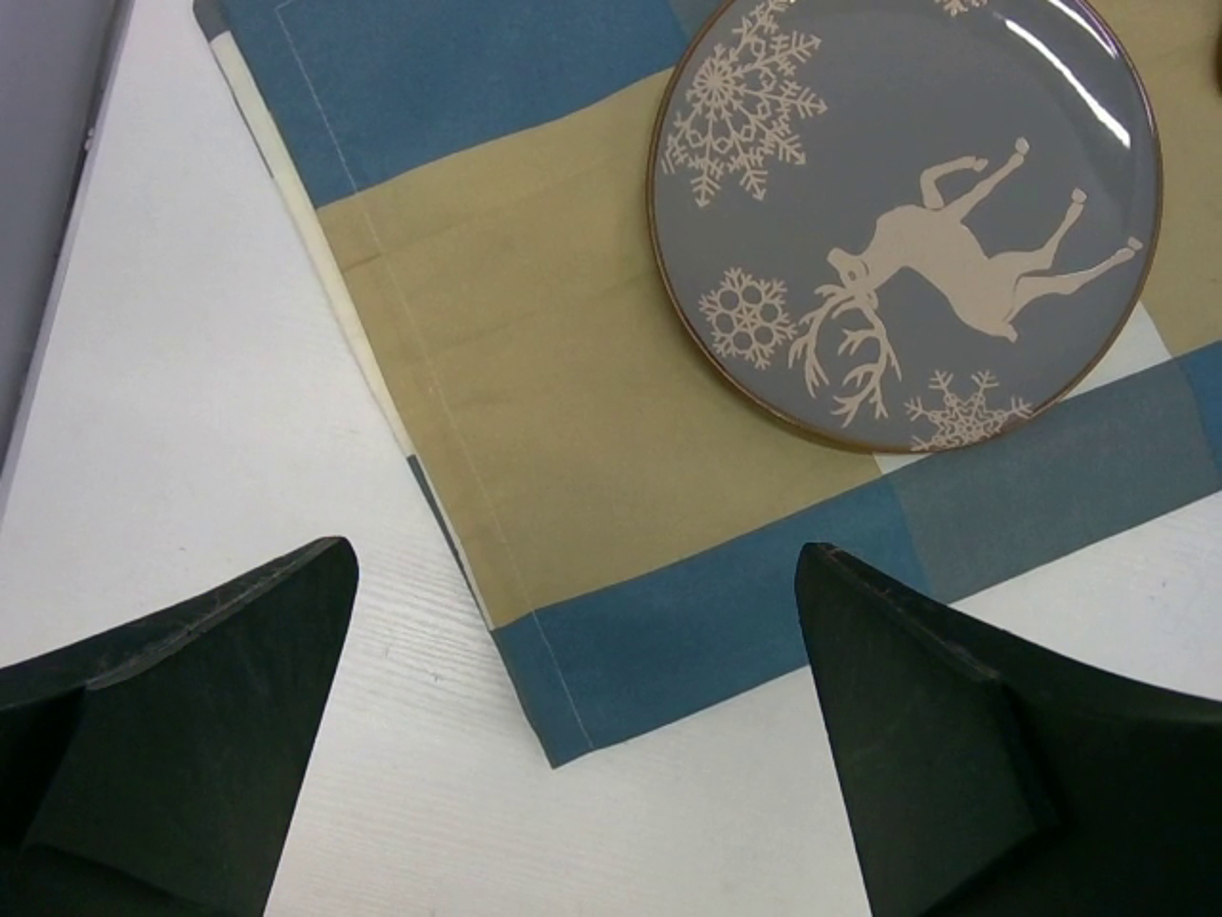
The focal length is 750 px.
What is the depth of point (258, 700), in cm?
10.8
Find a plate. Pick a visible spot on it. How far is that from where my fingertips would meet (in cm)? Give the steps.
Where the fingertips would meet: pixel (575, 556), depth ≈ 14.9 cm
Plate: pixel (905, 191), depth ≈ 31.6 cm
Forward = object depth − fingertip depth = 31.6 − 14.9 = 16.7 cm
Right of the fingertips ≈ 13.5 cm
Down from the fingertips ≈ -13.6 cm
Straight-line distance = √(forward² + right² + down²) = √(16.7² + 13.5² + (-13.6)²) = 25.4 cm
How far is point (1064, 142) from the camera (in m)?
0.313
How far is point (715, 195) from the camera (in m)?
0.310
